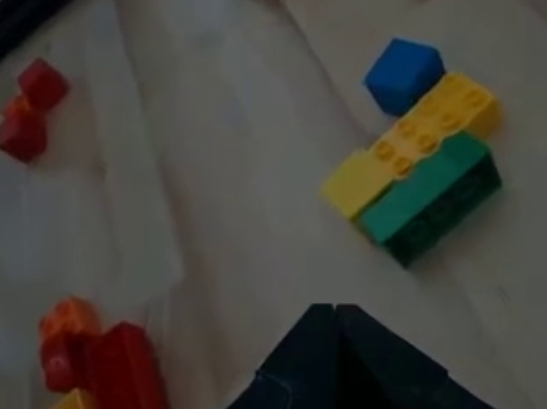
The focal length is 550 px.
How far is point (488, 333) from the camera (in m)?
0.244
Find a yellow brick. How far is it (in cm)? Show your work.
Location: (360, 179)
Edges: (334, 206), (379, 162)
Size in the image = √((379 − 334)² + (206 − 162)²) = 63 px
Physical size ≈ 3.1 cm
Distance = focal length × physical size / size in the image = 550 × 3.1 / 63 = 27.1 cm
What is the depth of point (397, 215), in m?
0.254
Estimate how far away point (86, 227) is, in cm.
41.8
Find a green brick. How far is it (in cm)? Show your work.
Location: (428, 201)
Edges: (380, 245), (488, 148)
Size in the image = √((488 − 380)² + (245 − 148)²) = 145 px
Physical size ≈ 6.4 cm
Distance = focal length × physical size / size in the image = 550 × 6.4 / 145 = 24.3 cm
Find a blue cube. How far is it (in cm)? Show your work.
Location: (406, 74)
Edges: (375, 100), (428, 47)
Size in the image = √((428 − 375)² + (100 − 47)²) = 75 px
Physical size ≈ 3.8 cm
Distance = focal length × physical size / size in the image = 550 × 3.8 / 75 = 27.9 cm
